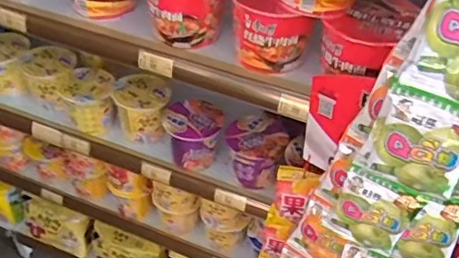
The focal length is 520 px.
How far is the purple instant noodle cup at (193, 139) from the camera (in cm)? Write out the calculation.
Endpoints: (193, 98), (193, 171)
Actual size ≈ 13.4 cm
Size in pixels = 171 − 98 = 73 px
Depth = focal length × actual size ÷ size in pixels = 520 × 13.4 ÷ 73 = 95.5 cm
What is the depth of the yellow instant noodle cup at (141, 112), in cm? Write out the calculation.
Endpoints: (141, 73), (141, 142)
Actual size ≈ 13.4 cm
Size in pixels = 142 − 73 = 69 px
Depth = focal length × actual size ÷ size in pixels = 520 × 13.4 ÷ 69 = 101.0 cm
